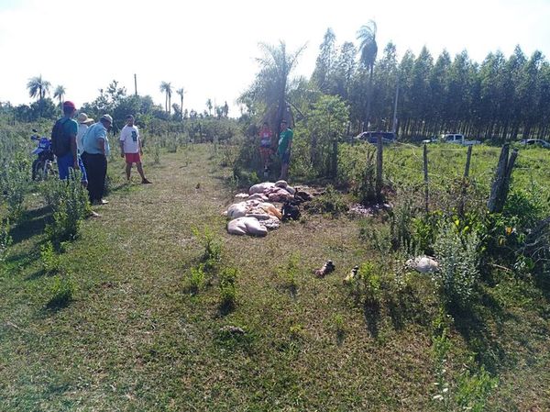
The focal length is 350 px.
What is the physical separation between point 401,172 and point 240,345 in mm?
7809

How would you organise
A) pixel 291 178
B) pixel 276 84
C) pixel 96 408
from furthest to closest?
1. pixel 276 84
2. pixel 291 178
3. pixel 96 408

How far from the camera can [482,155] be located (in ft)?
51.6

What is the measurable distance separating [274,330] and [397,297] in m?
1.39

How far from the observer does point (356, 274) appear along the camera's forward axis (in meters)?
3.91

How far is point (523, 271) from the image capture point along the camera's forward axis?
13.3 ft

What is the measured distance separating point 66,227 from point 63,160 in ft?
5.26

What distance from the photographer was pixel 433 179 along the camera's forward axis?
7.90m

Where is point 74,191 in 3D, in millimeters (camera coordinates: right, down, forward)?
(-2786, -204, 4910)

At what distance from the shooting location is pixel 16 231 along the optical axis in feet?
17.1

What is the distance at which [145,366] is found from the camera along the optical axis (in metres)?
2.64

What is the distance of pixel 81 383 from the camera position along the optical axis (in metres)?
2.45

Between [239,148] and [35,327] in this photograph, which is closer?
[35,327]

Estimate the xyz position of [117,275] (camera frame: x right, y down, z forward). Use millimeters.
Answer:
(-1760, 780, 3953)

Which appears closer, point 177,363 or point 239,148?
point 177,363

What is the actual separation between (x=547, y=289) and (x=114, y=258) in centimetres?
496

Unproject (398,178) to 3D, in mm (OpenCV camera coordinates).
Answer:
(2895, -646, 8289)

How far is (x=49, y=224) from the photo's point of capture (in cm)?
541

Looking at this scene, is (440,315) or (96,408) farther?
(440,315)

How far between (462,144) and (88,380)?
89.2 feet

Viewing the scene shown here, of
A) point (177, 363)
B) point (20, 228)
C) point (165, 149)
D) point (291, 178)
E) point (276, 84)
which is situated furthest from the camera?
point (165, 149)

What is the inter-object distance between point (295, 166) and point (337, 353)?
7.66 meters

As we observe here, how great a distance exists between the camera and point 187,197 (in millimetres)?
7641
